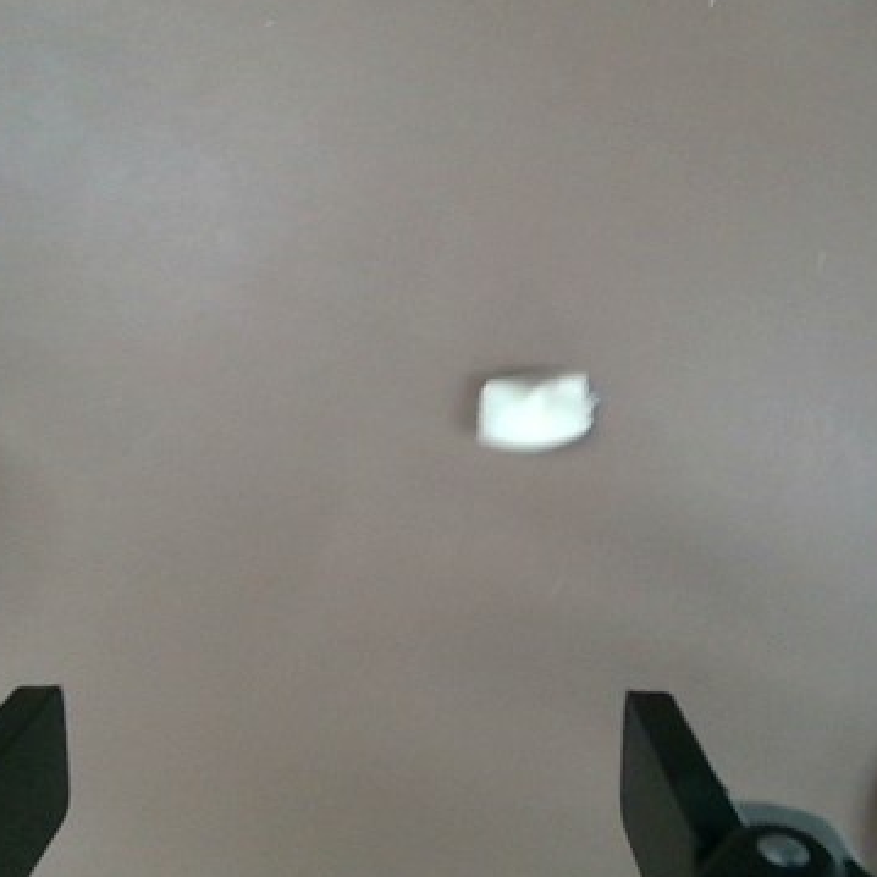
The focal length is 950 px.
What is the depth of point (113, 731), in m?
0.556
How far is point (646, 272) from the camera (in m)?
0.545
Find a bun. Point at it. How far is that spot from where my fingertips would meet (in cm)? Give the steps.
Where the fingertips would meet: at (343, 747), depth ≈ 16.4 cm
Bun: at (533, 411), depth ≈ 52.3 cm
Forward = object depth − fingertip depth = 52.3 − 16.4 = 35.9 cm
Right of the fingertips ≈ 8.2 cm
Down from the fingertips ≈ -5.0 cm
Straight-line distance = √(forward² + right² + down²) = √(35.9² + 8.2² + (-5.0)²) = 37.2 cm
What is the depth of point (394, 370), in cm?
54.6
